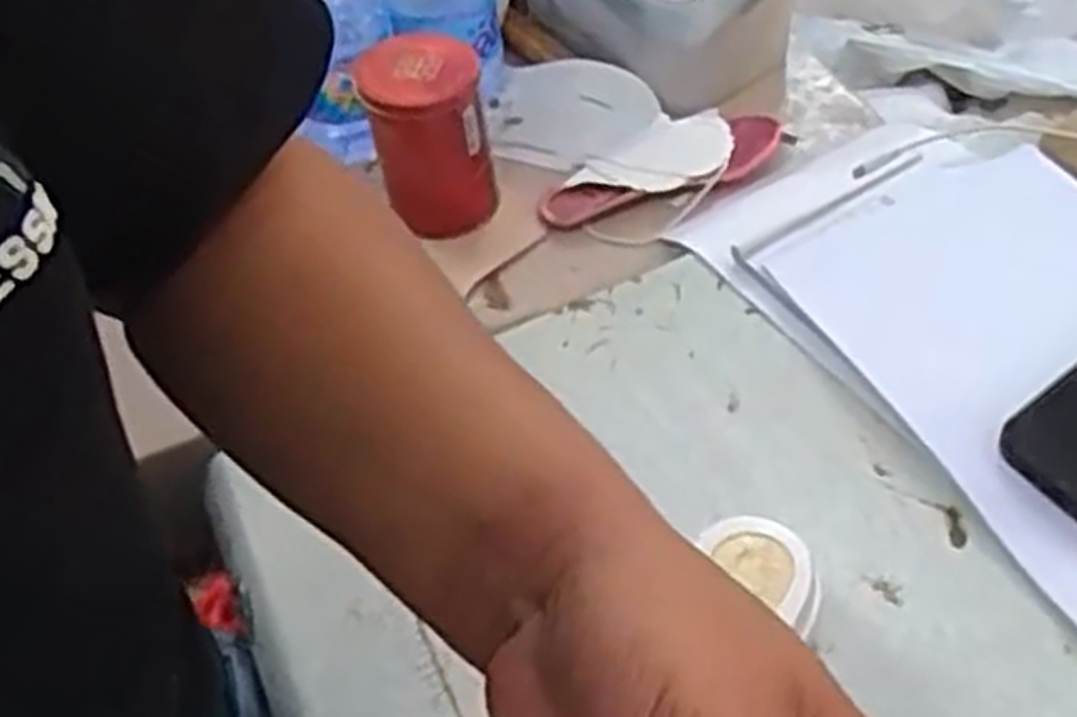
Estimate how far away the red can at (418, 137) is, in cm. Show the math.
Edge pixels: (411, 34), (441, 241)
Actual span ≈ 12.2 cm
Span in pixels = √((441 − 411)² + (241 − 34)²) = 209 px
Focal length ≈ 1180 px
Depth = focal length × actual span / span in pixels = 1180 × 12.2 / 209 = 68.9 cm
